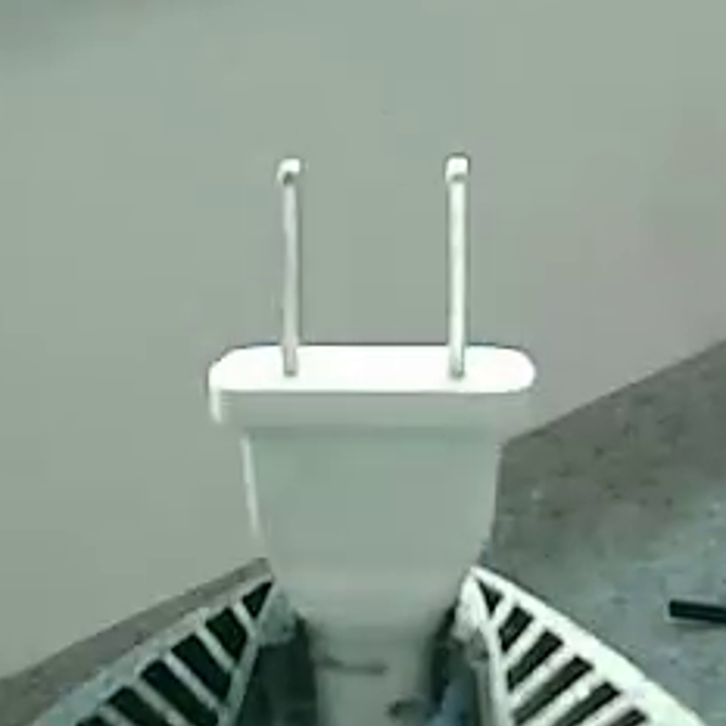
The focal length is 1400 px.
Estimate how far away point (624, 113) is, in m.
0.571
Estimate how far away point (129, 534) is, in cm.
50.5
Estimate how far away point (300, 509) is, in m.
0.120
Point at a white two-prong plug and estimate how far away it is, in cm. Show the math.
Pixel: (372, 444)
Edge pixels: (243, 441), (490, 519)
Span in the image = sqrt((490 - 243)^2 + (519 - 441)^2) = 259 px
Physical span ≈ 2.2 cm
Depth = focal length * physical span / span in the image = 1400 * 2.2 / 259 = 11.9 cm
